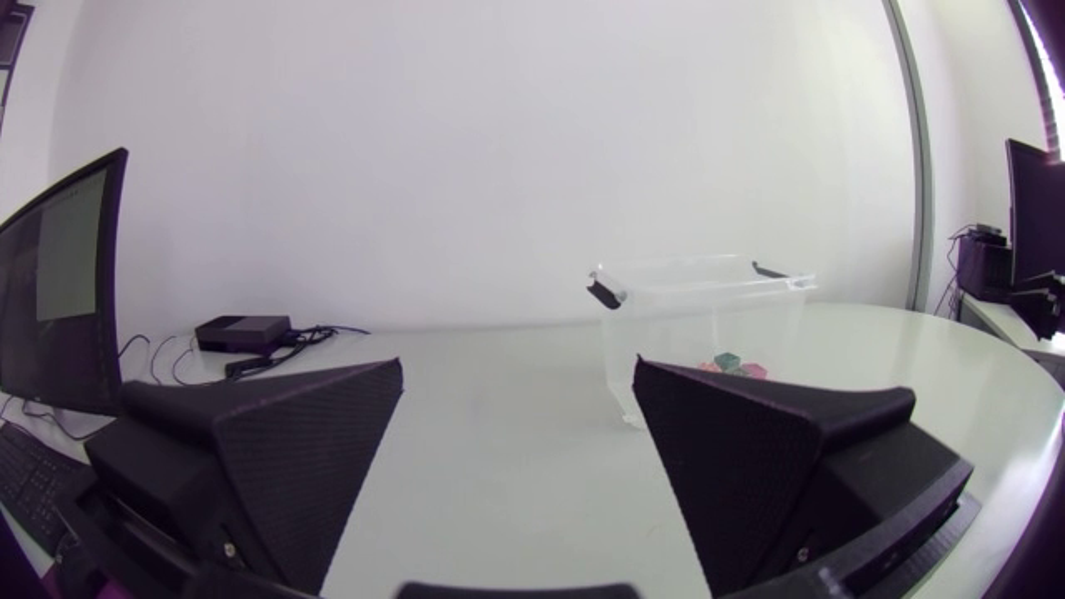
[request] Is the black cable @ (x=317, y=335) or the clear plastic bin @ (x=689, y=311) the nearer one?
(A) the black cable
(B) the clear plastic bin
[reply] B
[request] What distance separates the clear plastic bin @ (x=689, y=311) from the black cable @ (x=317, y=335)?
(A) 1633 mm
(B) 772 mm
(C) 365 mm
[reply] B
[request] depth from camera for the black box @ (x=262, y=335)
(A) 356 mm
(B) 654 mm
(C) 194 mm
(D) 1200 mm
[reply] B
